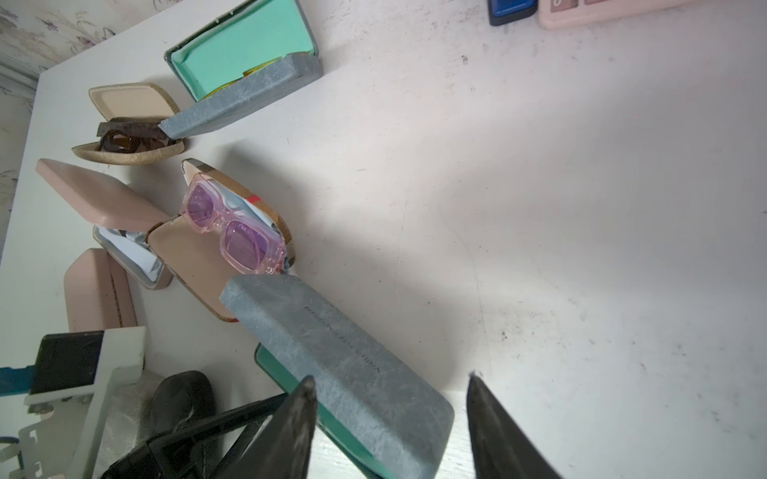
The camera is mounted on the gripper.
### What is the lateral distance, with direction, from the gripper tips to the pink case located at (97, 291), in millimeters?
Left 339 mm

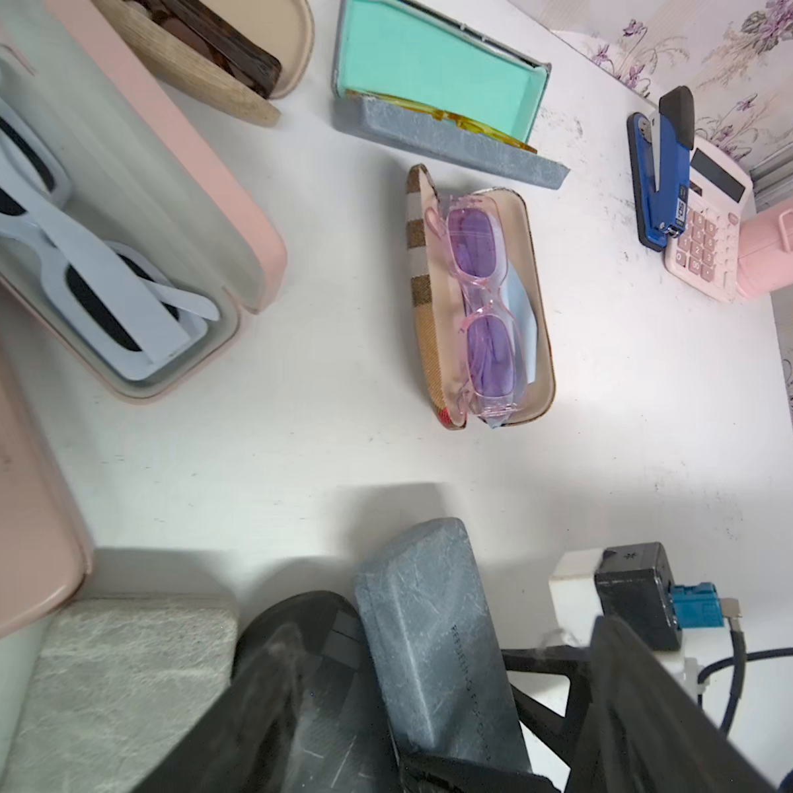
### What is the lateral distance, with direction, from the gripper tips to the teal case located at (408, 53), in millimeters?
Left 34 mm

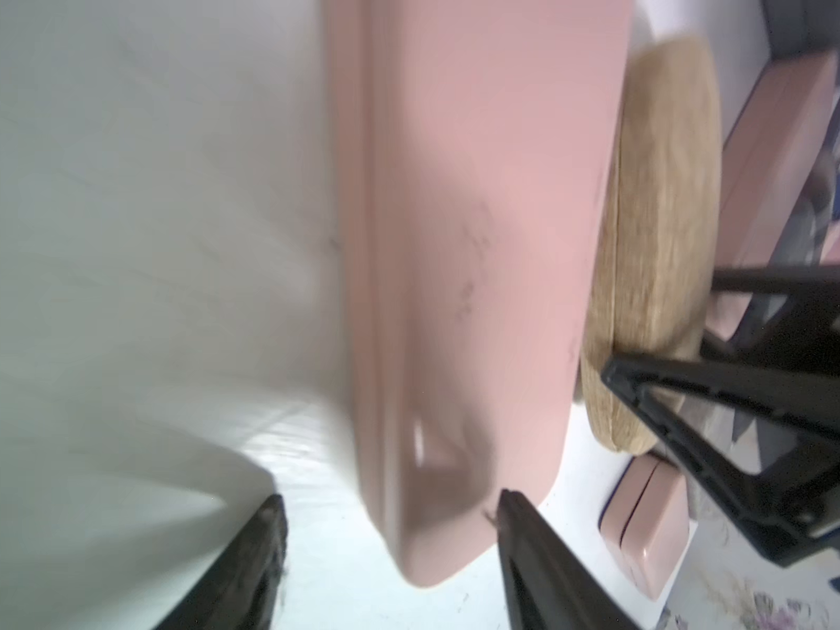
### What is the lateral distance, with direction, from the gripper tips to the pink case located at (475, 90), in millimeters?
Right 15 mm

